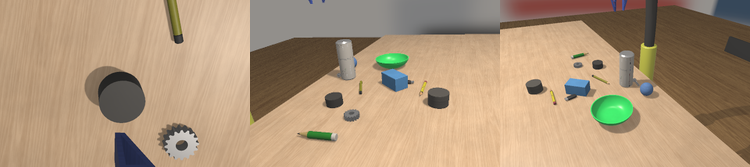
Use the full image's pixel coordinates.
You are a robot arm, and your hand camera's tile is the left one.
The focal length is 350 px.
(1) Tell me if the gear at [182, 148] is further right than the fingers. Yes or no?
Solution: Yes.
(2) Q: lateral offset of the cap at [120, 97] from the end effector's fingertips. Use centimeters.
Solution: Roughly 4.1 centimeters right.
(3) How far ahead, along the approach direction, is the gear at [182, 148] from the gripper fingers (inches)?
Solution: 9.9 inches ahead.
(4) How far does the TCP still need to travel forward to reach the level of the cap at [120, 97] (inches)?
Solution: 9.2 inches or so.
